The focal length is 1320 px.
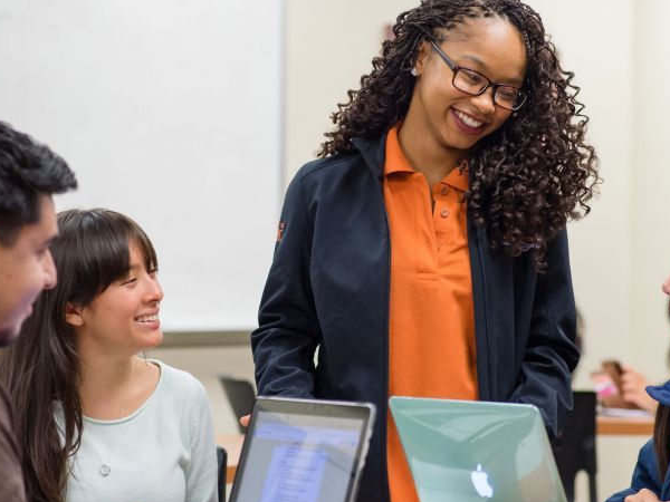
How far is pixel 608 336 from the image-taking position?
599 cm

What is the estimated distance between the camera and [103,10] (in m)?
4.37

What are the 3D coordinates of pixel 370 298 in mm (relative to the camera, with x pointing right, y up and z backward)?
(58, -78, -2174)

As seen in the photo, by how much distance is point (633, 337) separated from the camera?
19.9 ft

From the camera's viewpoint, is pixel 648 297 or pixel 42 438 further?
pixel 648 297

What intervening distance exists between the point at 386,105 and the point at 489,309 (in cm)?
43

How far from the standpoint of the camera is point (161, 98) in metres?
4.51

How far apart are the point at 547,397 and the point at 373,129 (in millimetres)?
566

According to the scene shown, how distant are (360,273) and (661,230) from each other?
13.2ft

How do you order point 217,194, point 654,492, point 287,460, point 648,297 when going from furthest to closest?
point 648,297 → point 217,194 → point 654,492 → point 287,460

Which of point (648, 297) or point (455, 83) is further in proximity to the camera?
point (648, 297)

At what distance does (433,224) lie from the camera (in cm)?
223

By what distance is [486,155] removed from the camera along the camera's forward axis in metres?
2.27

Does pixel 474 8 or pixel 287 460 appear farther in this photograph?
pixel 474 8

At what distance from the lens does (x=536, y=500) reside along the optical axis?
1738 mm

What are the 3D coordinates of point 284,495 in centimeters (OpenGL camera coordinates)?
(-6, -31, -168)

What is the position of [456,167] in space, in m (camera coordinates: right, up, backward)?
(0.21, 0.14, -2.29)

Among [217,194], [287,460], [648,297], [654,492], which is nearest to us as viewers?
[287,460]

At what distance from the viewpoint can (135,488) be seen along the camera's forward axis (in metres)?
2.34

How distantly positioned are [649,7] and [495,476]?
4563 mm

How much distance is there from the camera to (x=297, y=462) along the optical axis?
5.51 feet

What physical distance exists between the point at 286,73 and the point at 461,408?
324 centimetres

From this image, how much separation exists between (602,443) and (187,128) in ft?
8.75
